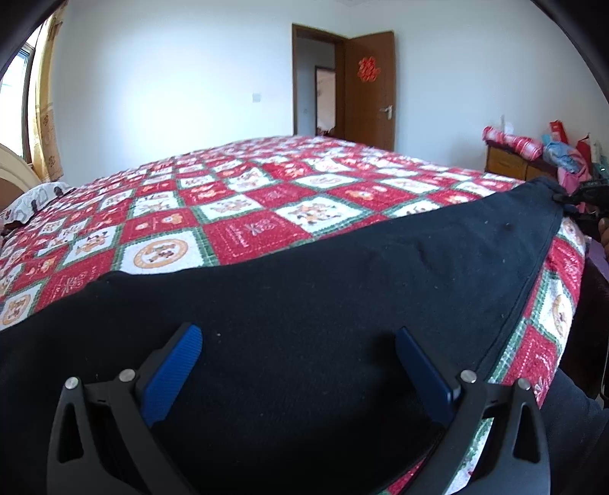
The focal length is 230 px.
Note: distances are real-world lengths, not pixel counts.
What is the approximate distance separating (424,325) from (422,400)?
0.051 metres

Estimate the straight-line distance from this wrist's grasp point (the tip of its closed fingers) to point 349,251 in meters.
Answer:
0.057

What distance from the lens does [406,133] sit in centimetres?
209.0

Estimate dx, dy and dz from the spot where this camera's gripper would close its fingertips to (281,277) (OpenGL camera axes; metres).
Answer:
(-0.009, 0.025, -0.001)

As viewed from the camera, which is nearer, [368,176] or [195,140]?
[368,176]

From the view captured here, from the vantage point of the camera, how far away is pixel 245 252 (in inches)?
7.30

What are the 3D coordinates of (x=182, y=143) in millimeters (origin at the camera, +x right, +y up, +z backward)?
(-1094, 1105, -1814)

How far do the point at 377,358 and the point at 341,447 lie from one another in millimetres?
44

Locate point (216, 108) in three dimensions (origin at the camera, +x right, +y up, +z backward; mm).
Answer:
(-796, 1476, -1826)

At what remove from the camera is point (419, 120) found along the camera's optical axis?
1.883 m

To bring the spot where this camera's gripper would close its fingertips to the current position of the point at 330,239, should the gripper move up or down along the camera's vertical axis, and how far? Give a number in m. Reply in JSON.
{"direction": "up", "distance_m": 0.049}

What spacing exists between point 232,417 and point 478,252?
20.4 cm

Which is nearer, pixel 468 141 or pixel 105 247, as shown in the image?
pixel 105 247

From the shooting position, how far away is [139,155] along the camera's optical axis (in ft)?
5.322

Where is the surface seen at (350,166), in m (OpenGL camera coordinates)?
(0.122, 0.214, -0.497)

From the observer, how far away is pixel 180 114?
65.56 inches

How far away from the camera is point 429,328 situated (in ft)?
0.354

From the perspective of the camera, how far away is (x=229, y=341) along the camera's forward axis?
102 mm

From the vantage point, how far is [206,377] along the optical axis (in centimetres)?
8.8

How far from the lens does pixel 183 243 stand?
196mm

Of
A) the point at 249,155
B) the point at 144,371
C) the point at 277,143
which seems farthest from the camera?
the point at 277,143

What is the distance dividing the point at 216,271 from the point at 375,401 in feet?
0.363

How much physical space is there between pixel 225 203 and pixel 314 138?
102.6 centimetres

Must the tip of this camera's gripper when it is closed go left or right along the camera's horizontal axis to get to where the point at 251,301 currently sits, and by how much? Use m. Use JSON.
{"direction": "left", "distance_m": 0.024}

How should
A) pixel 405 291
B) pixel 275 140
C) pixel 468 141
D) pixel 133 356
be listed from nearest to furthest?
pixel 133 356 → pixel 405 291 → pixel 275 140 → pixel 468 141

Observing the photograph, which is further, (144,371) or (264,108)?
(264,108)

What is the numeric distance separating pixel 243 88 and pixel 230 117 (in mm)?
353
